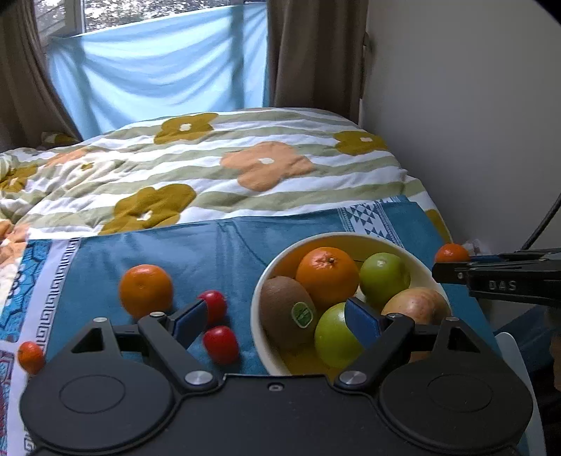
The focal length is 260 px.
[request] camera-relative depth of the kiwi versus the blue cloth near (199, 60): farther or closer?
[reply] Closer.
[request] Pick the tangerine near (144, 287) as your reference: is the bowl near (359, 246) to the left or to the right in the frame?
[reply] Right.
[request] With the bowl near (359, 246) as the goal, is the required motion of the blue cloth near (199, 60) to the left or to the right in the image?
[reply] Right.
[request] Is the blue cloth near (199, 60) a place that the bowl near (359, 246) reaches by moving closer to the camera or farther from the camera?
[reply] Farther.
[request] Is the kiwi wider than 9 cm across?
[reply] No.
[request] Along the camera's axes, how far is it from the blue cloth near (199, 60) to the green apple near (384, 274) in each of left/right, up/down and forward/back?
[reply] 52.1 cm right, 102.7 cm down, 90.1 cm back.
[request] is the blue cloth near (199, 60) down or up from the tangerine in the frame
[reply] Up.
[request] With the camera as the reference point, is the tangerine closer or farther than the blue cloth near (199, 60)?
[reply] Closer.
